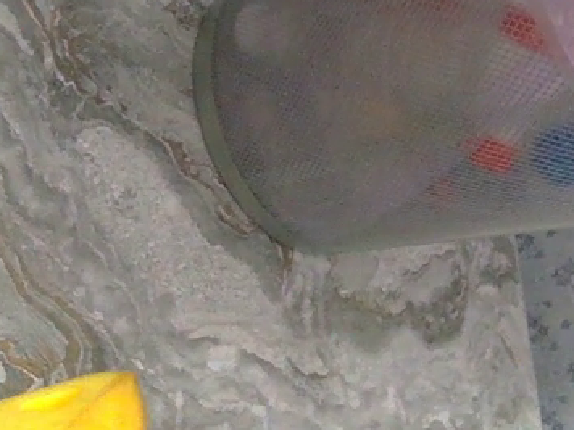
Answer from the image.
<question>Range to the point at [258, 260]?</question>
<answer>Close to 415 mm.</answer>
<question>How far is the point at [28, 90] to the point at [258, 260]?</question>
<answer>Estimated: 169 mm.</answer>
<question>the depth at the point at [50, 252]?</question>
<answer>Close to 316 mm.</answer>
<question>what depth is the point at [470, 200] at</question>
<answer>Roughly 336 mm from the viewpoint.</answer>
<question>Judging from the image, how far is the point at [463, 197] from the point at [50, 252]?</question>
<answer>Around 209 mm, point to point.</answer>
